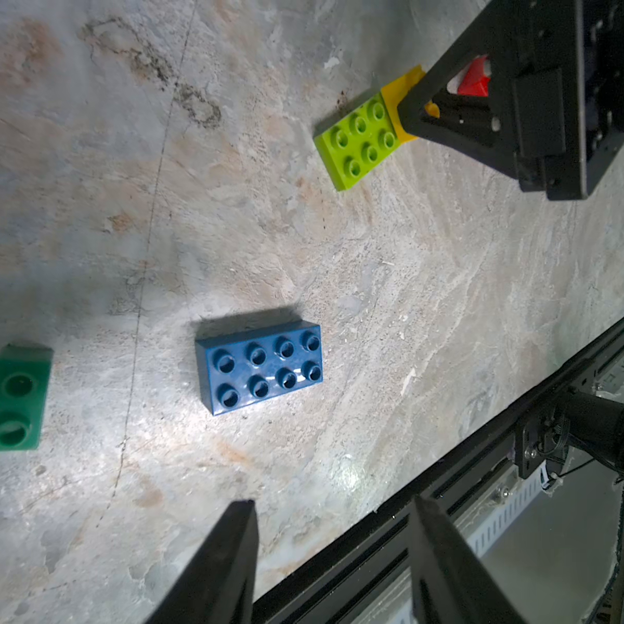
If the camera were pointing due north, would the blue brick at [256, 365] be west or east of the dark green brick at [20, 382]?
east
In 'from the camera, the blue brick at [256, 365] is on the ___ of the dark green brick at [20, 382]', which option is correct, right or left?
right
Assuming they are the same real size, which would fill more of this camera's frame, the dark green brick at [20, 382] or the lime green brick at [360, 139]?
the dark green brick
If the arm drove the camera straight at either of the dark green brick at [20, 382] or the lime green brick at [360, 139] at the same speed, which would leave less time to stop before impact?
the dark green brick
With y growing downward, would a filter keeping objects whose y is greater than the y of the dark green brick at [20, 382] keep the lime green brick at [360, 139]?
no
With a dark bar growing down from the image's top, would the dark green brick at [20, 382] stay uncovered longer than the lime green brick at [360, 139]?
yes
